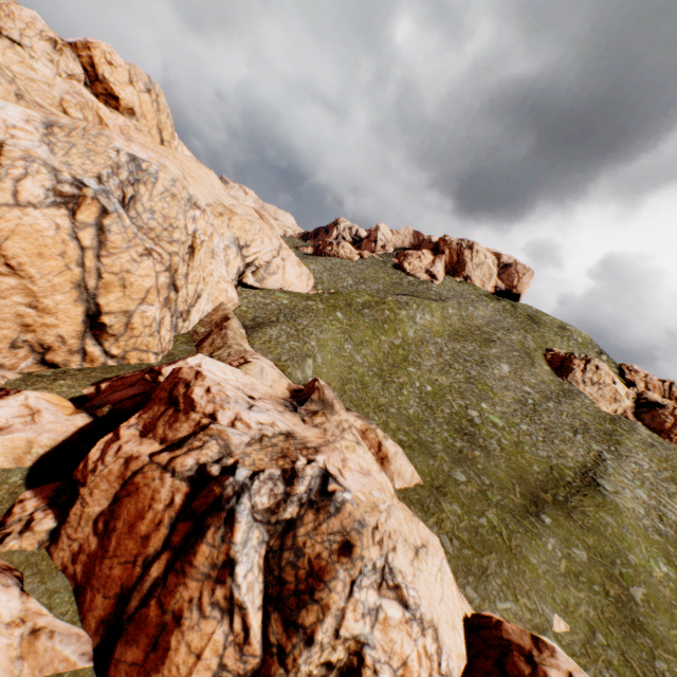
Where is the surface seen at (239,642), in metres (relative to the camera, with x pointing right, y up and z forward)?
(-2.93, -9.02, 10.04)

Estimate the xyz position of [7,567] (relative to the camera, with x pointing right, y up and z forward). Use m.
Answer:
(-11.37, -7.88, 11.64)

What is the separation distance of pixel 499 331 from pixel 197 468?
6565 cm

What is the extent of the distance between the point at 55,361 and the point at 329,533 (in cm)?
2162

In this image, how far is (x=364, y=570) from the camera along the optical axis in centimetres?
1140

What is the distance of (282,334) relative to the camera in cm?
3509

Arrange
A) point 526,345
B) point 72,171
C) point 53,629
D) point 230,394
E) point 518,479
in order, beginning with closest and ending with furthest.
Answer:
point 53,629 → point 230,394 → point 72,171 → point 518,479 → point 526,345

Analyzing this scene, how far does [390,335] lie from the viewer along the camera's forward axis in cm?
4734

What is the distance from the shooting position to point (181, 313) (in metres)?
29.7

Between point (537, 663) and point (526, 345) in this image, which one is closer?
point (537, 663)

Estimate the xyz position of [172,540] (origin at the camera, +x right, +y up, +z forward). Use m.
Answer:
(-5.75, -7.00, 11.77)

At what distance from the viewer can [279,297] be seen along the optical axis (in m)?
43.8

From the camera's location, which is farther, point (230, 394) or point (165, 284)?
point (165, 284)

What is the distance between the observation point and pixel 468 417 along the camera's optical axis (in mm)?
37938

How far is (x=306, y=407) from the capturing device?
83.2 feet

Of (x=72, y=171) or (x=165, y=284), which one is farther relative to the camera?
(x=165, y=284)

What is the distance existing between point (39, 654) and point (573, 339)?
9110cm

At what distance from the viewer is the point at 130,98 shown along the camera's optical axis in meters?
38.7

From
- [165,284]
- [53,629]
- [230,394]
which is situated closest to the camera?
[53,629]

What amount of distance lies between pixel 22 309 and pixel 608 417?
6583 cm

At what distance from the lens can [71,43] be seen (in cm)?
3491

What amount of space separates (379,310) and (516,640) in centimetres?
4127

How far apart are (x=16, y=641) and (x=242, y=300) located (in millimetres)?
32851
